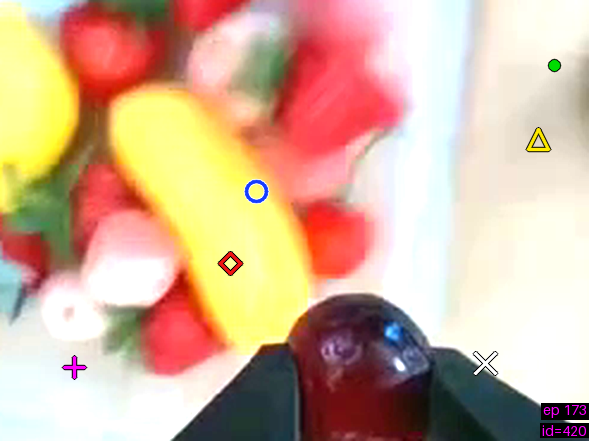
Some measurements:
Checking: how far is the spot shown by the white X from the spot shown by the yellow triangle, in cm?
7.4 cm.
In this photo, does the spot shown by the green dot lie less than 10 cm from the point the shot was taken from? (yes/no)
No.
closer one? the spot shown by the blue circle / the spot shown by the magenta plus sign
The spot shown by the blue circle.
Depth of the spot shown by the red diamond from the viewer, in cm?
21.9 cm.
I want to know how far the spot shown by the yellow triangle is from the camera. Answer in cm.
24.7 cm.
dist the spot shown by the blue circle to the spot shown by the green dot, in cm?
10.4 cm.
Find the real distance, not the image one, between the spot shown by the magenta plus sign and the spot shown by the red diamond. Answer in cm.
8.7 cm.
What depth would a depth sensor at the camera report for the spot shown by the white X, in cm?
25.3 cm.
